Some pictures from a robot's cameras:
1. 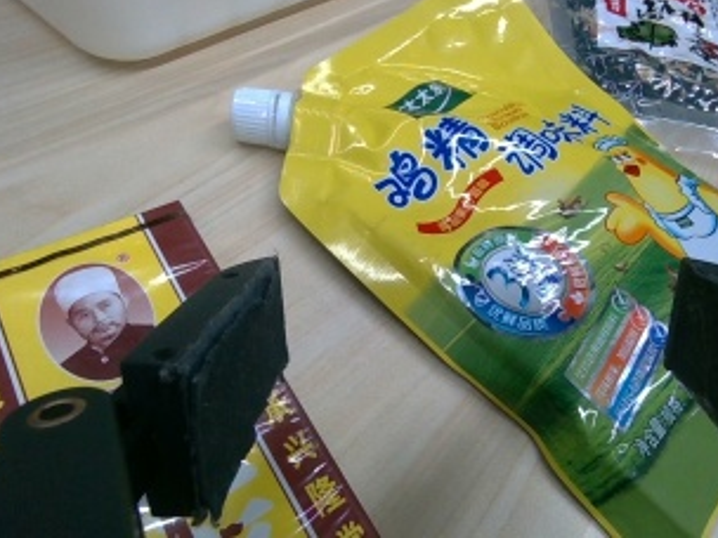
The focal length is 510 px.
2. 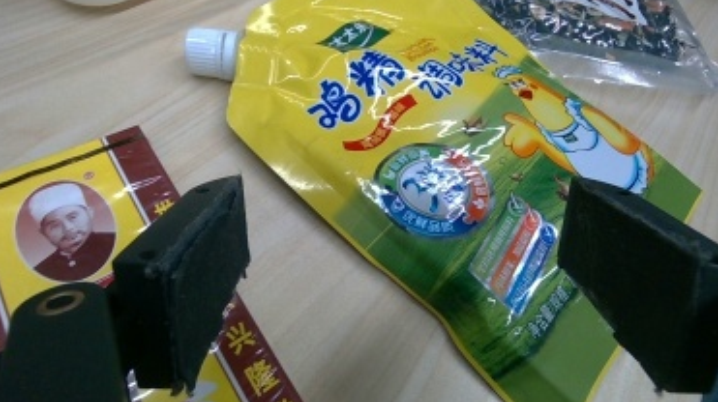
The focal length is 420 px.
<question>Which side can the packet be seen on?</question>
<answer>Left.</answer>
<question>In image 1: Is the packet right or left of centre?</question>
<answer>Right.</answer>
